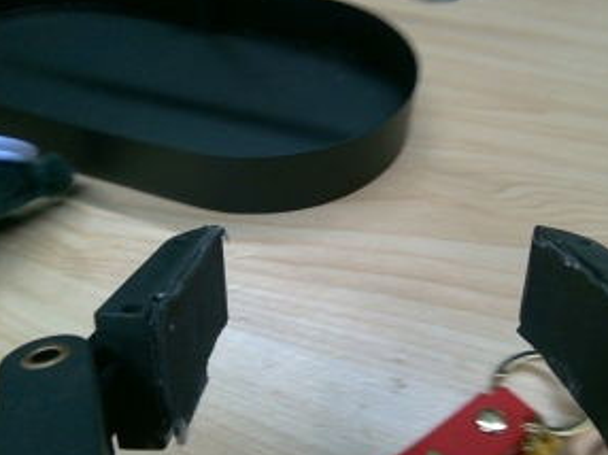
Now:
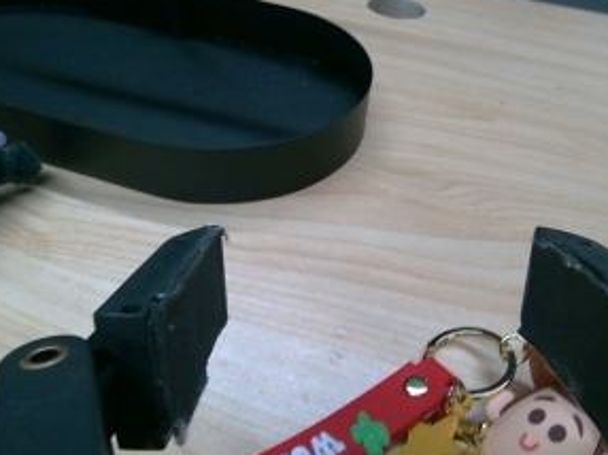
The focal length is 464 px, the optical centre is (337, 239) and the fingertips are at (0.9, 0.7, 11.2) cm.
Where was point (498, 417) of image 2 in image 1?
out of view
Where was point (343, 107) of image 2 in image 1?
[386, 105]
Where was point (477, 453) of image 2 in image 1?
out of view
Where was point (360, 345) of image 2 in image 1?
[423, 371]
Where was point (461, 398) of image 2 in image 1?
[544, 437]
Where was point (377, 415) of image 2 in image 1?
out of view
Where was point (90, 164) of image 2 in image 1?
[123, 173]
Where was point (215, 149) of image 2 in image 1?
[257, 158]
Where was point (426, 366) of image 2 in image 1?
[499, 398]
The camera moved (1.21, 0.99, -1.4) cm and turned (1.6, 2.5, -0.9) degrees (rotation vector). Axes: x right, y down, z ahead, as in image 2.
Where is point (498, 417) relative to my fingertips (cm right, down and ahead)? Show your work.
Same point in image 1: out of view, so can't triangulate
Estimated depth ≈ 13.1 cm
Right of the camera = (x - centre x) * depth / focal length = (498 - 337) * 13.1 / 464 = 4.5 cm
Down from the camera = (y - centre y) * depth / focal length = (417 - 239) * 13.1 / 464 = 5.0 cm
Offset = (right, down, depth) - fingertips = (4.5, 5.0, 13.1) - (0.9, 0.7, 11.2) = (3.6, 4.3, 1.9) cm
Is that point where the fingertips would close? no
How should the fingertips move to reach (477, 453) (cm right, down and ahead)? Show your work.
Same point in image 1: out of view, so can't triangulate
Estimated depth ≈ 12.1 cm
Right of the camera = (x - centre x) * depth / focal length = (477 - 337) * 12.1 / 464 = 3.7 cm
Down from the camera = (y - centre y) * depth / focal length = (453 - 239) * 12.1 / 464 = 5.6 cm
Offset = (right, down, depth) - fingertips = (3.7, 5.6, 12.1) - (0.9, 0.7, 11.2) = (2.8, 4.9, 0.9) cm
Is that point where the fingertips would close? no
